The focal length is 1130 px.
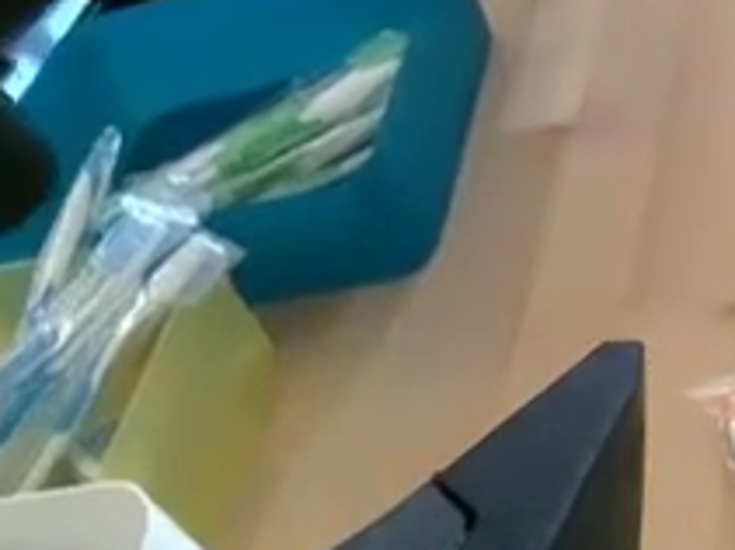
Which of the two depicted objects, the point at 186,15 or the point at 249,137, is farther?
the point at 186,15

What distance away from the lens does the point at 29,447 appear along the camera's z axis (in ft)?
1.648

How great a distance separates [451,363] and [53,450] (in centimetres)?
15.8

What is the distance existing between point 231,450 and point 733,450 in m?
0.208

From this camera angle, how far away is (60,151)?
67.6cm

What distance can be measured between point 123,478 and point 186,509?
0.118ft

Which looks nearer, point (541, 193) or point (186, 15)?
point (541, 193)

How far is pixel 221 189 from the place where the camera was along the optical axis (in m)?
0.598

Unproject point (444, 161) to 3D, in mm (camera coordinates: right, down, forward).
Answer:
(36, -52, 528)

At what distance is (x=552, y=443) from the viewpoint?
8.1 centimetres

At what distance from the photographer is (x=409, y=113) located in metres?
0.499

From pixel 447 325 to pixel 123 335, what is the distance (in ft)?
0.406

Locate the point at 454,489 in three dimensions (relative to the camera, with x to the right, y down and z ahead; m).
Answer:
(0.006, 0.014, 0.076)

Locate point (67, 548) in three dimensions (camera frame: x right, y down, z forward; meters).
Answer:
(-0.097, 0.092, 0.431)

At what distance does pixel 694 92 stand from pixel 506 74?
0.112 m

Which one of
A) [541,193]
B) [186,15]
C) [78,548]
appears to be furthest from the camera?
[186,15]

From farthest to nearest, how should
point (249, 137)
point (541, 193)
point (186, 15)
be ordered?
point (186, 15) > point (249, 137) > point (541, 193)

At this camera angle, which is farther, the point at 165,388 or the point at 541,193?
the point at 541,193

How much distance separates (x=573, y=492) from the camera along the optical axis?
73 mm

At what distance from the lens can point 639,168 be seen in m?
0.480

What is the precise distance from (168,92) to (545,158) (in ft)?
0.897

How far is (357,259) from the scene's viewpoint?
0.510 m

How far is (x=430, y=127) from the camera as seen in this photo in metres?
0.520
